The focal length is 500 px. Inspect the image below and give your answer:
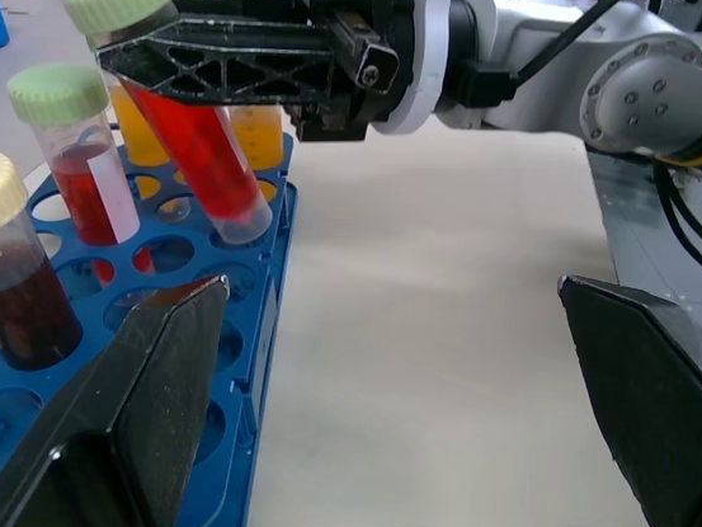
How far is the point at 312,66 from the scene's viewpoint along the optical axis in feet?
0.504

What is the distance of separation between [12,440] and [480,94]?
21.0 centimetres

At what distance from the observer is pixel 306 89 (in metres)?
0.158

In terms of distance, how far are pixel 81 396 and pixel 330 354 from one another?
191 mm

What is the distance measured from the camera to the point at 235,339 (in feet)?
0.654

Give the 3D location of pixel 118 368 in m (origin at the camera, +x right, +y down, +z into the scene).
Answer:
(-0.030, 0.014, 0.064)

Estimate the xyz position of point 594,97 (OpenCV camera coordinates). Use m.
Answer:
(0.105, -0.072, 0.215)

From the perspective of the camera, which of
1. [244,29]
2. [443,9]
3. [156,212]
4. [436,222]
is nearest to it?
[244,29]

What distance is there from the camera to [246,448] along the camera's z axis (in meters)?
0.197

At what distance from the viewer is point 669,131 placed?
22.5cm

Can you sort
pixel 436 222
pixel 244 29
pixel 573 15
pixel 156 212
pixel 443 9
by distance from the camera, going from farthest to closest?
pixel 436 222, pixel 156 212, pixel 573 15, pixel 443 9, pixel 244 29

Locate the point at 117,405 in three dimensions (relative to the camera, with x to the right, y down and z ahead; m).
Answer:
(-0.028, 0.017, 0.060)

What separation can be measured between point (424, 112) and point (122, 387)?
0.154 metres

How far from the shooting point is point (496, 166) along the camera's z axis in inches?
15.02

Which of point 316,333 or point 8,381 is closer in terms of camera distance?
point 8,381

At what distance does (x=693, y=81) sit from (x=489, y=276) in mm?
135

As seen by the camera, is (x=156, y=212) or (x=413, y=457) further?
(x=156, y=212)

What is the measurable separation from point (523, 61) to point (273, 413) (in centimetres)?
18.3

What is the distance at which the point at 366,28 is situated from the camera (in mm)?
158

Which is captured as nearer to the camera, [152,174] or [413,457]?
[413,457]

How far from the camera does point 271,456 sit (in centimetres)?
20.9

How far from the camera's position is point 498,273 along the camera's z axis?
0.296 metres

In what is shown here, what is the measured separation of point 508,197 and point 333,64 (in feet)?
0.754
